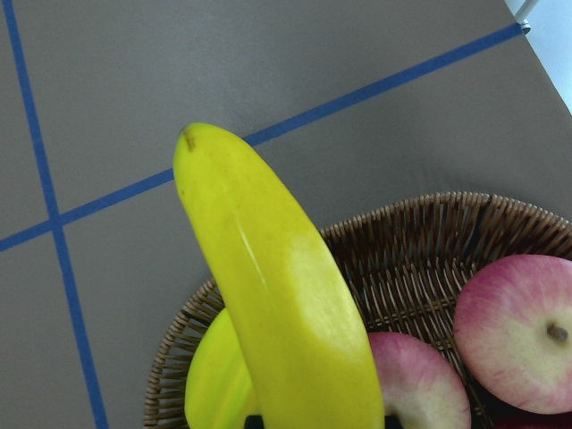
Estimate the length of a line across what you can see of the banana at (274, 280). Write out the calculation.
Actual size ≈ 4.1 cm
Edge pixels: (224, 299), (333, 259)
Size in pixels = sqrt((333 - 224)^2 + (299 - 259)^2) = 116 px
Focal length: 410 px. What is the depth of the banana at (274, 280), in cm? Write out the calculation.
Distance = focal length * actual size / size in pixels = 410 * 4.1 / 116 = 14.5 cm
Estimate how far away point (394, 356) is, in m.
0.21
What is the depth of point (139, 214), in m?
0.34
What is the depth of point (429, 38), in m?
0.33
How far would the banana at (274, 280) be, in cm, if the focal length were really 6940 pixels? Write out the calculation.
Distance = focal length * actual size / size in pixels = 6940 * 4.1 / 116 = 245.3 cm
